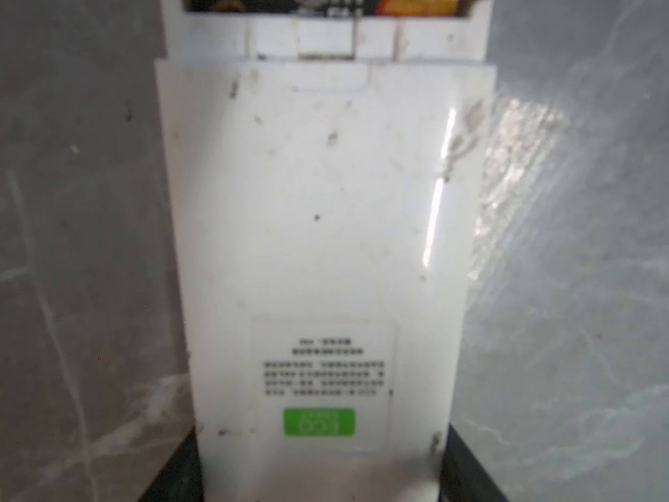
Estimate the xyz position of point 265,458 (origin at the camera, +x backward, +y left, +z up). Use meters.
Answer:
(-0.079, 0.015, -0.042)

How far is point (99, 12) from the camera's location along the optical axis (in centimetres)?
6.4

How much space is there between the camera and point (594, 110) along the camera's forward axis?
0.242 feet

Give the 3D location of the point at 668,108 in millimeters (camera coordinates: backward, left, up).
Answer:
(-74, -67, 27)

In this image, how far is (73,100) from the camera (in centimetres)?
6.9

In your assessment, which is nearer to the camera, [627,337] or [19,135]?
[19,135]

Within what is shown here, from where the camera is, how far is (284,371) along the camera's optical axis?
73 millimetres

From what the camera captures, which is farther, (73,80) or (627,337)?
(627,337)

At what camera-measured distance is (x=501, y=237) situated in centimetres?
8.2

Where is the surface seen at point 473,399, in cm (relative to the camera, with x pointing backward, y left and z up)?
(-9.7, -3.6, -3.6)

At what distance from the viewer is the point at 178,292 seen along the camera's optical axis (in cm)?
8.4

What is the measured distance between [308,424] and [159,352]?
41 mm

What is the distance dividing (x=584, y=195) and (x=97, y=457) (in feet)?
0.452

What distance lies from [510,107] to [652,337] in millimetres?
66

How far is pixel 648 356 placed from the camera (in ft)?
0.310

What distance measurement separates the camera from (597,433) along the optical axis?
102 mm

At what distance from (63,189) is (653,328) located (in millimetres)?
140

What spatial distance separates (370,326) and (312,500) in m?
0.043

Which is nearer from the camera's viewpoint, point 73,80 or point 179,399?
point 73,80

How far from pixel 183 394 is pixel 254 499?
0.030 m

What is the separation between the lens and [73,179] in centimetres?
7.5
